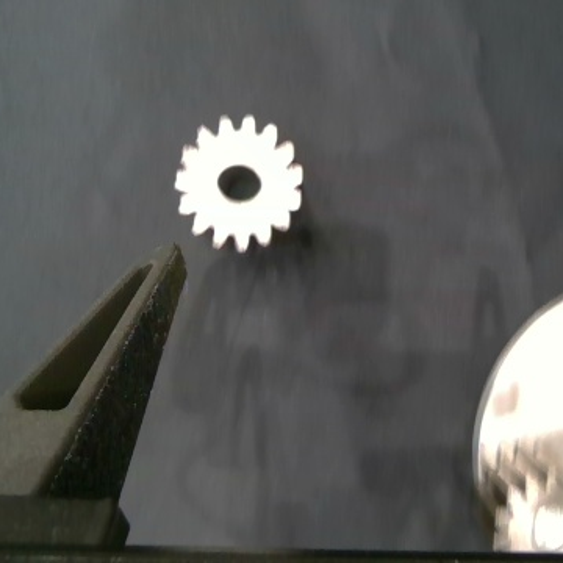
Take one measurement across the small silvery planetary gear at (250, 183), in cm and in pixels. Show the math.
Real size ≈ 4.2 cm
Edges: (175, 183), (301, 183)
Apparent size = 301 − 175 = 126 px
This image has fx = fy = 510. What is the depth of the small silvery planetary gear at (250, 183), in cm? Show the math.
Depth = focal length × real size ÷ apparent size = 510 × 4.2 ÷ 126 = 17.0 cm
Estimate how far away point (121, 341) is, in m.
0.092
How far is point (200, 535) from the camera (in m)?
0.202
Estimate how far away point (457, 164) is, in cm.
19.9
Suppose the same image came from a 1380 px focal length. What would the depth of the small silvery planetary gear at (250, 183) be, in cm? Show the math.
Depth = focal length × real size ÷ apparent size = 1380 × 4.2 ÷ 126 = 46.0 cm
